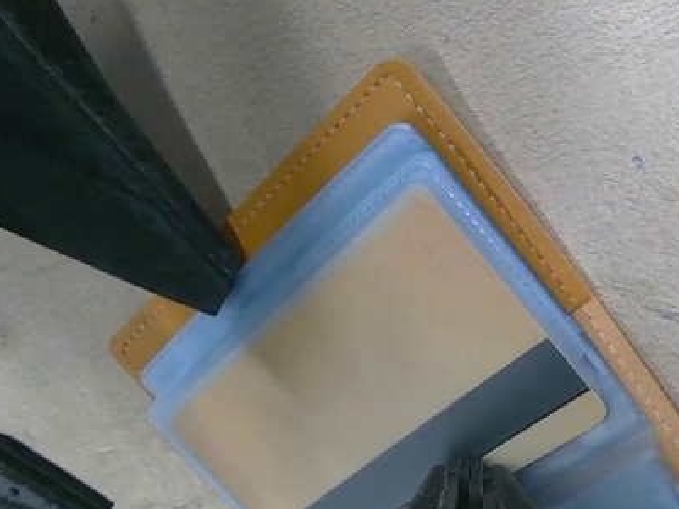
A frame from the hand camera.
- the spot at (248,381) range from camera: 6 in
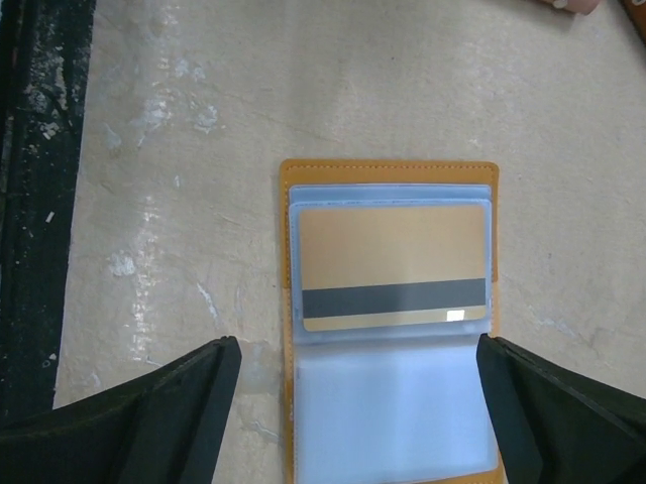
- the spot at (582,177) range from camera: 8 in
